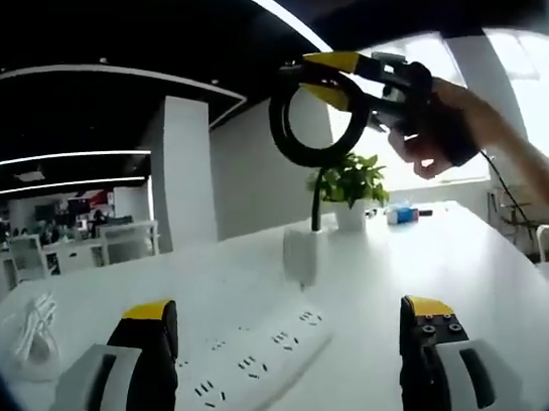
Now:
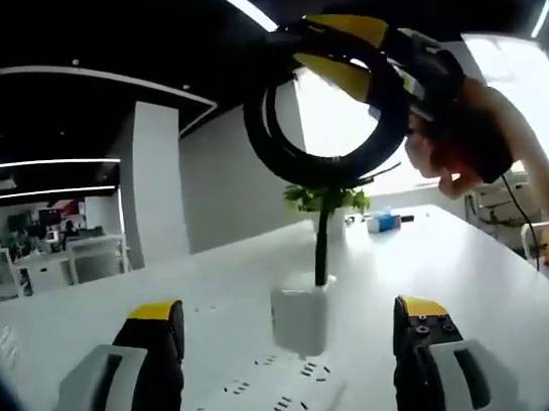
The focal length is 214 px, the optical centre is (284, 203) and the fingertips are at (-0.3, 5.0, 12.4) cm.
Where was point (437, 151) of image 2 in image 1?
[412, 144]
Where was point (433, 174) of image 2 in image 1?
[409, 162]
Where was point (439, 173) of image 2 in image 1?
[412, 160]
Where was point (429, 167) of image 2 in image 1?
[405, 157]
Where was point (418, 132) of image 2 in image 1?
[394, 129]
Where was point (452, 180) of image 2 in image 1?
[423, 166]
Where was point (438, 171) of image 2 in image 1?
[411, 159]
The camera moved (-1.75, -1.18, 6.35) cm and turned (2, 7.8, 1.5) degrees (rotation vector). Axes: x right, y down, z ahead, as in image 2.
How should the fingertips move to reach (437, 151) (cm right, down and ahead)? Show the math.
Same point in image 1: (412, 144)
Lens distortion: too large to triangulate
Depth by eye ≈ 12.9 cm
Right of the camera ≈ 11.8 cm
Down from the camera ≈ -4.0 cm
Offset = (right, down, depth) - fingertips = (11.8, -4.0, 12.9) - (-0.3, 5.0, 12.4) = (12.1, -9.0, 0.5) cm
Would closing now pinch that exact spot? no
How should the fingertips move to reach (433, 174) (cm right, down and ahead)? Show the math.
Same point in image 1: (409, 162)
Lens distortion: too large to triangulate
Depth by eye ≈ 14.0 cm
Right of the camera ≈ 12.0 cm
Down from the camera ≈ -2.3 cm
Offset = (right, down, depth) - fingertips = (12.0, -2.3, 14.0) - (-0.3, 5.0, 12.4) = (12.3, -7.3, 1.6) cm
Would closing now pinch that exact spot? no
